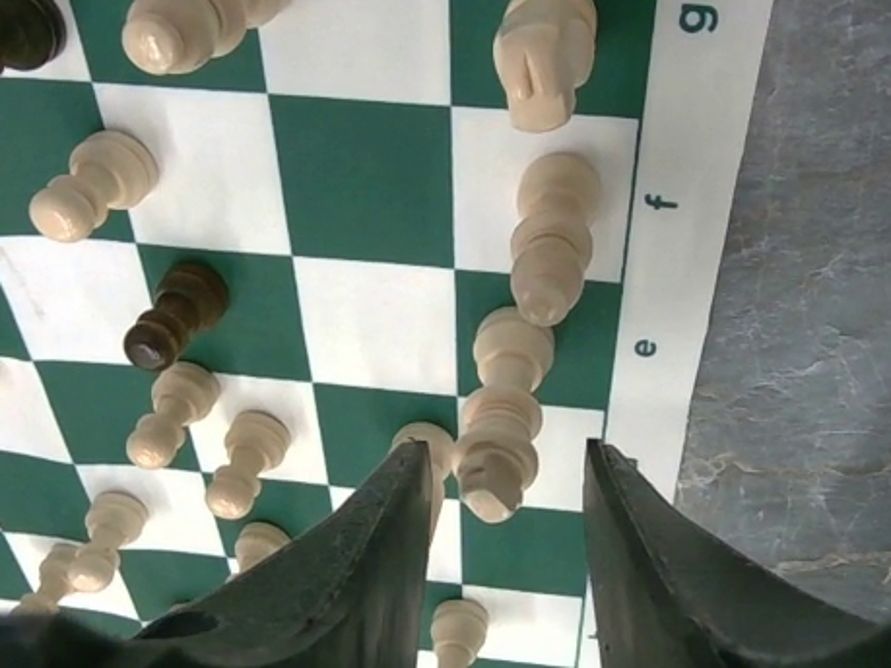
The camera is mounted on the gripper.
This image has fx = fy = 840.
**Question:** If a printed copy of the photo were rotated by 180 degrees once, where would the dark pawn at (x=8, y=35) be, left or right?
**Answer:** right

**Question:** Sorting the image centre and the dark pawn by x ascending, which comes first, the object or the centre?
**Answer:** the object

